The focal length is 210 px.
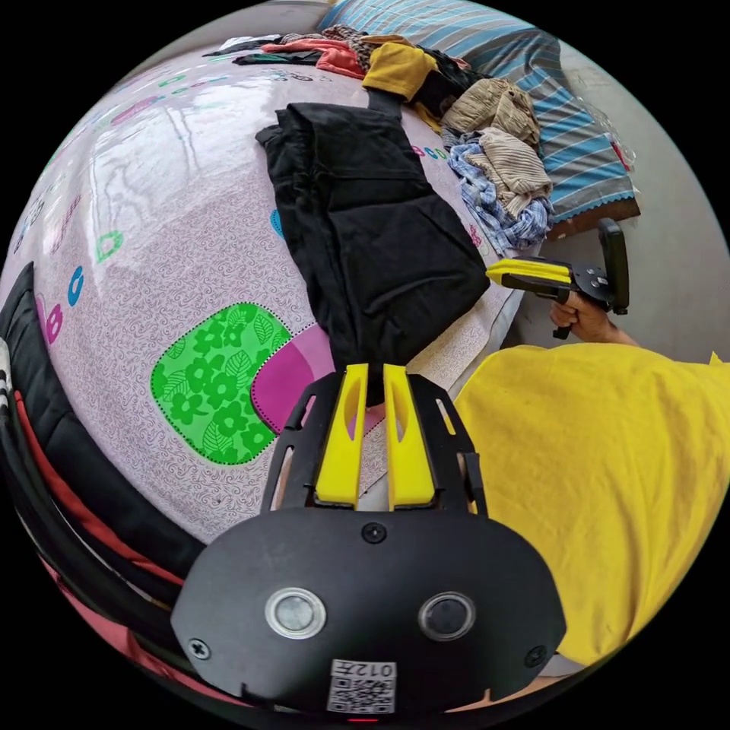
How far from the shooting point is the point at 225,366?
144 millimetres

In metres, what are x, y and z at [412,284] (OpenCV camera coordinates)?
(0.046, -0.089, 0.206)

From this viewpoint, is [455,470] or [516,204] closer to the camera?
[455,470]

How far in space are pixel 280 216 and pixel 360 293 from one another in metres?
0.11

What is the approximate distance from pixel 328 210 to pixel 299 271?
2.70 inches

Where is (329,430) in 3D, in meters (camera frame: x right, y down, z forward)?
(-0.015, 0.023, 0.083)

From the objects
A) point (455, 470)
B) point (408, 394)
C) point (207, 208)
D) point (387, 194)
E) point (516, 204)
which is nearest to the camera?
point (455, 470)

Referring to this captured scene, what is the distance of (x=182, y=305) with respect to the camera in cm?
12.8

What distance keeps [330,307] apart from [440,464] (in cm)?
14.7

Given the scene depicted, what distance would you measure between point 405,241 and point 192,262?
20.8 cm

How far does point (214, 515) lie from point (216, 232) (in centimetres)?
24.1

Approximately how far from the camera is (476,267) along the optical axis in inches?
9.28

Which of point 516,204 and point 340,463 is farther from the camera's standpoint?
point 516,204

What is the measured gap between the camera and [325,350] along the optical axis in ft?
0.60

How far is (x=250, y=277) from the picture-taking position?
0.16 m

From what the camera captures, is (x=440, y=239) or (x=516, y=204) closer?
(x=440, y=239)

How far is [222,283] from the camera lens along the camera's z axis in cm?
14.5

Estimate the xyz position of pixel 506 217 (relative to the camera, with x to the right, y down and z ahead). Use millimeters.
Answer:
(312, -347, 347)

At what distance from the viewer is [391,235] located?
0.20 meters

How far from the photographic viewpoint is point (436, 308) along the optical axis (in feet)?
0.71

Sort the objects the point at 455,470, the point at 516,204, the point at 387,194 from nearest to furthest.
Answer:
the point at 455,470 < the point at 387,194 < the point at 516,204

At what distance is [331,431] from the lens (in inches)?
3.24

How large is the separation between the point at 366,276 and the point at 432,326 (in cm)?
8.5
